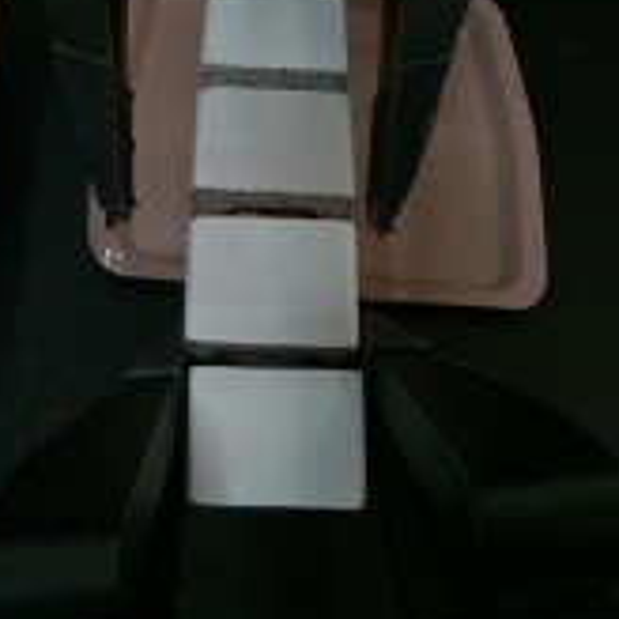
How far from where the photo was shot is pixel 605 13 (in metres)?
0.34

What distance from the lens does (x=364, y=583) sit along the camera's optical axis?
0.766 feet

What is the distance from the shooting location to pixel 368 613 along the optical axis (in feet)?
0.76

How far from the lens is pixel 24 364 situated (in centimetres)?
23.2

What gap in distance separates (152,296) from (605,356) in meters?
0.20

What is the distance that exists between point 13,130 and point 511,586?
0.26 m

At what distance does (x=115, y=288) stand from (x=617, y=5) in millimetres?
302

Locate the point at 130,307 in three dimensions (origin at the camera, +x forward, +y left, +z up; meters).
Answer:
(0.246, 0.076, 0.001)

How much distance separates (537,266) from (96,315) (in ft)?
0.64

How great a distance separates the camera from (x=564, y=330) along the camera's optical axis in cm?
27.8

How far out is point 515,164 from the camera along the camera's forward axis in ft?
0.96

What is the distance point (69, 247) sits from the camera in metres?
0.25

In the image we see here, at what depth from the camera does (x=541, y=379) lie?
26.9 cm

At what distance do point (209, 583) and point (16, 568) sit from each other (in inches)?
6.43

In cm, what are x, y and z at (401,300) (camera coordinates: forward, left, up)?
(26.3, -4.0, 0.4)

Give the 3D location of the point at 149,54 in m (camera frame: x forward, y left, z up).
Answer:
(0.280, 0.079, 0.094)

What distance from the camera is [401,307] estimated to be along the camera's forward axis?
0.876 ft

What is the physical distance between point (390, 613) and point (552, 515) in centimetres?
16.9
